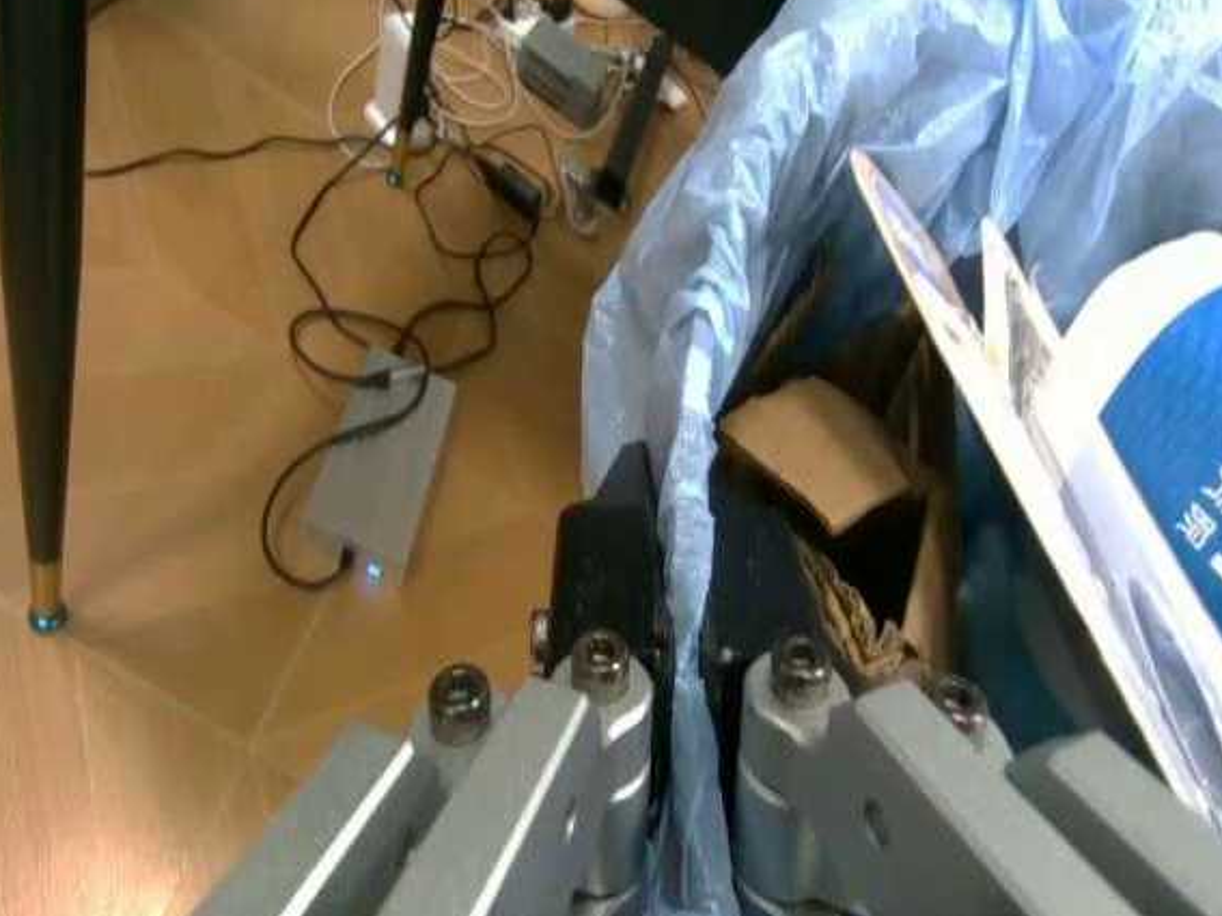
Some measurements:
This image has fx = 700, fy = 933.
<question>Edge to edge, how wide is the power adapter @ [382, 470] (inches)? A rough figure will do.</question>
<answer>roughly 5 inches</answer>
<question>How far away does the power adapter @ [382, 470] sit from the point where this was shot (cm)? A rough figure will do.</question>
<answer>Around 94 centimeters.</answer>
